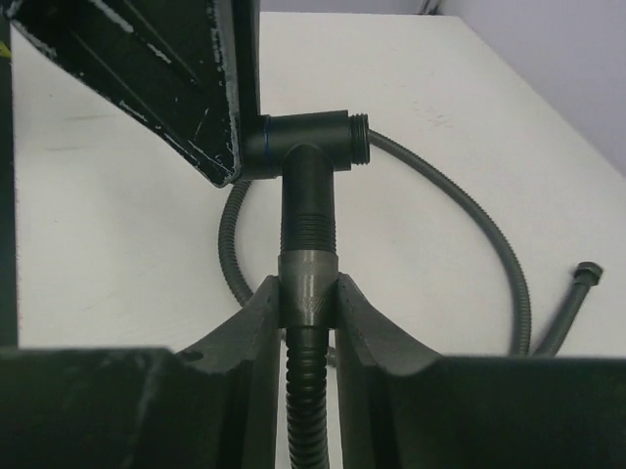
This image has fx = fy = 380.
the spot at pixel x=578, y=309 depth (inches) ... 14.0
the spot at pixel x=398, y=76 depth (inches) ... 21.6
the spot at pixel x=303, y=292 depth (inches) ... 5.0
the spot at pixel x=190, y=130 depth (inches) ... 5.3
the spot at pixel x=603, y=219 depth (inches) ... 18.1
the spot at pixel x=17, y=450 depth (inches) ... 1.2
